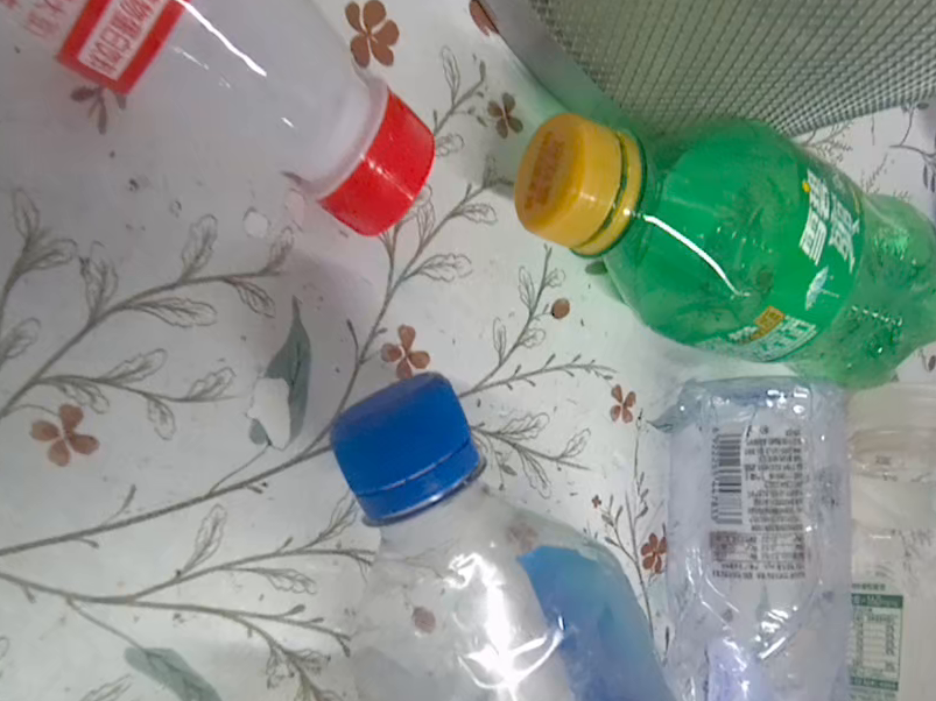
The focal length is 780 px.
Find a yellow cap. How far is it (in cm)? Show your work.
Location: (577, 188)
Endpoints: (523, 159), (634, 207)
Apparent size = √((634 - 523)² + (207 - 159)²) = 121 px
Actual size ≈ 3.1 cm
Distance = focal length × actual size / apparent size = 780 × 3.1 / 121 = 20.0 cm
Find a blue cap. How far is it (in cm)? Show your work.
Location: (406, 454)
Endpoints: (345, 478), (465, 417)
Apparent size = √((465 - 345)² + (478 - 417)²) = 135 px
Actual size ≈ 2.8 cm
Distance = focal length × actual size / apparent size = 780 × 2.8 / 135 = 16.2 cm
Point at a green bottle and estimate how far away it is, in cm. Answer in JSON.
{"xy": [755, 255], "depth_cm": 21.2}
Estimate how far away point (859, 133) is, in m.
0.32
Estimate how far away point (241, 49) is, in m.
0.15
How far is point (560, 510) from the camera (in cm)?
24.0
